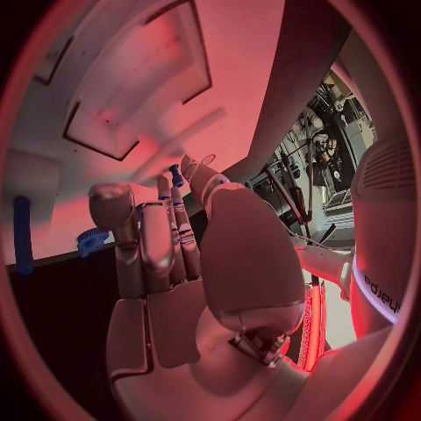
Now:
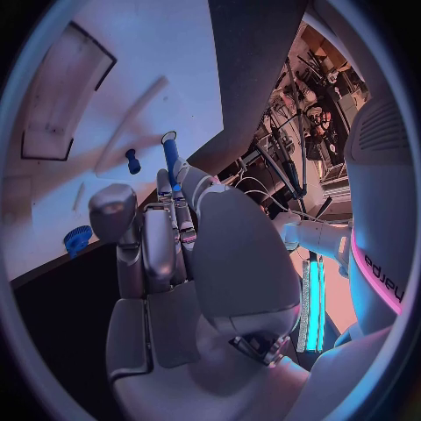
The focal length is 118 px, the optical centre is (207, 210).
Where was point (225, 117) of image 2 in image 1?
[251, 146]
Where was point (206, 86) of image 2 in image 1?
[248, 121]
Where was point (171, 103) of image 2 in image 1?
[220, 130]
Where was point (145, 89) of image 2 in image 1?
[206, 113]
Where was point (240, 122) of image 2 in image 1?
[260, 150]
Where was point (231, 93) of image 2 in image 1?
[261, 127]
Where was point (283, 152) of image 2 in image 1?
[291, 178]
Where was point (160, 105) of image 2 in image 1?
[212, 131]
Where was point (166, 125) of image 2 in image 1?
[209, 149]
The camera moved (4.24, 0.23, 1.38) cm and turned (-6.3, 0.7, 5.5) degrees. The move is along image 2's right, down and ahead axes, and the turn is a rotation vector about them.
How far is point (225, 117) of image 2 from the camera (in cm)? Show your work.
Match in image 1: (251, 146)
Lens distortion: too large to triangulate
Depth: about 19.5 cm
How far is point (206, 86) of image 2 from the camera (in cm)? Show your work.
Match in image 1: (248, 121)
Lens distortion: too large to triangulate
Depth: about 10.7 cm
